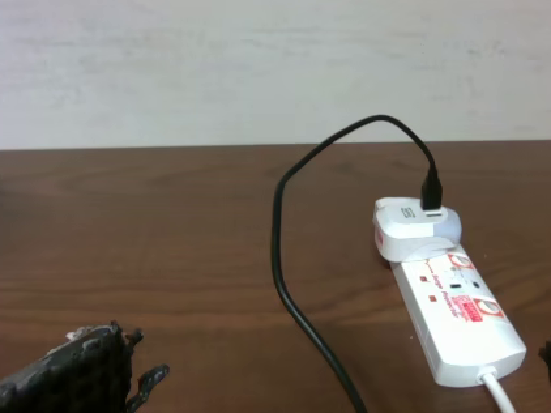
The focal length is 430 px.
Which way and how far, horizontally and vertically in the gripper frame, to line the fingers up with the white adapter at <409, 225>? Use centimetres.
It's 6.0 cm right and 8.3 cm down.

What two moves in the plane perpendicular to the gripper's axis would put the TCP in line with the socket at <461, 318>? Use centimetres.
It's 8.6 cm right and 11.4 cm down.

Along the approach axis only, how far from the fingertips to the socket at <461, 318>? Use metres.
Roughly 0.159 m ahead of the tips.

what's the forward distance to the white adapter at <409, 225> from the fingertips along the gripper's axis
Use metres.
Looks like 0.237 m.

